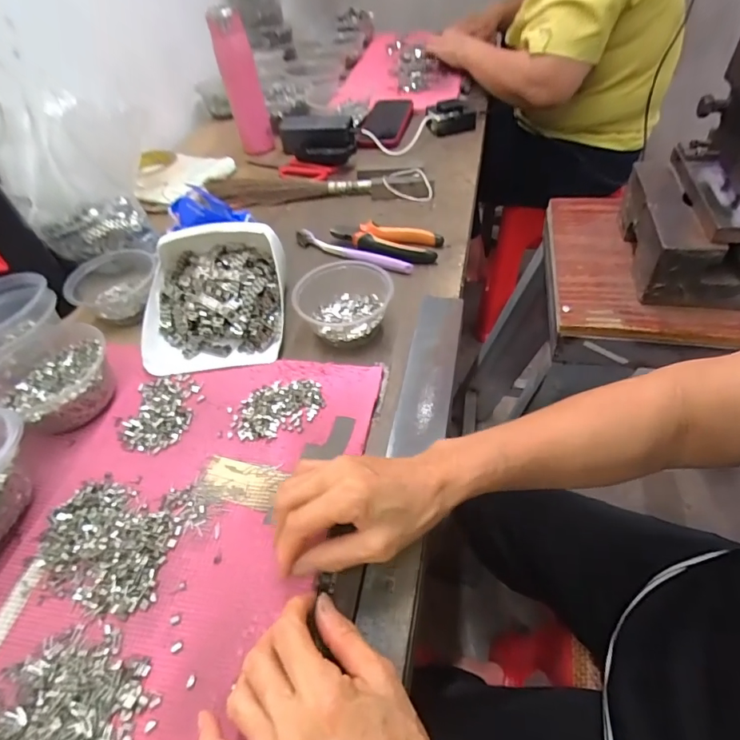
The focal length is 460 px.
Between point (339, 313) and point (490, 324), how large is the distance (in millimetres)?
1073

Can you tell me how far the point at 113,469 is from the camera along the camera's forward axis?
0.415 metres

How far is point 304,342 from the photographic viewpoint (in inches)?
20.58

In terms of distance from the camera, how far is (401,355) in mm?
492

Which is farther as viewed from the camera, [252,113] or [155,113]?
[155,113]

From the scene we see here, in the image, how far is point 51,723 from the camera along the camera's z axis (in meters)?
0.288

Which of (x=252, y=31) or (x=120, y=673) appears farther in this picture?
(x=252, y=31)

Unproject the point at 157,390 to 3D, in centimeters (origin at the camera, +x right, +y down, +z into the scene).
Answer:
(-21.7, 2.1, 47.0)

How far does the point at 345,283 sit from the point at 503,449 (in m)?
0.285

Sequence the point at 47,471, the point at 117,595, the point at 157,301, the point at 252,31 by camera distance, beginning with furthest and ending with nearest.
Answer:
the point at 252,31
the point at 157,301
the point at 47,471
the point at 117,595

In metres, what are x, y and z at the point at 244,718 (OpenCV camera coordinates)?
(-0.069, 0.191, 0.253)

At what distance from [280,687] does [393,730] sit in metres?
0.064

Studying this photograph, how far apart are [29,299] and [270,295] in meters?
0.264

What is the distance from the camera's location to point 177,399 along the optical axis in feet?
1.500

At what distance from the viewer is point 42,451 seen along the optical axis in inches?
17.05

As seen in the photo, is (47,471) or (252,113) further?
(252,113)

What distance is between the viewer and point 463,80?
0.998m

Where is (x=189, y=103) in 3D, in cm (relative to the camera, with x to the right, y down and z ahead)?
(-38.7, -57.3, 99.0)

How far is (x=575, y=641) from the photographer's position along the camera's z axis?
0.515 meters

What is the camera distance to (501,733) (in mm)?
460

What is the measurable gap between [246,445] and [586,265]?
48.9cm

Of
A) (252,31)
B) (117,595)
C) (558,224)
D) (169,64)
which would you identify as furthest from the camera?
(252,31)

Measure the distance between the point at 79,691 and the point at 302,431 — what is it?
235 millimetres
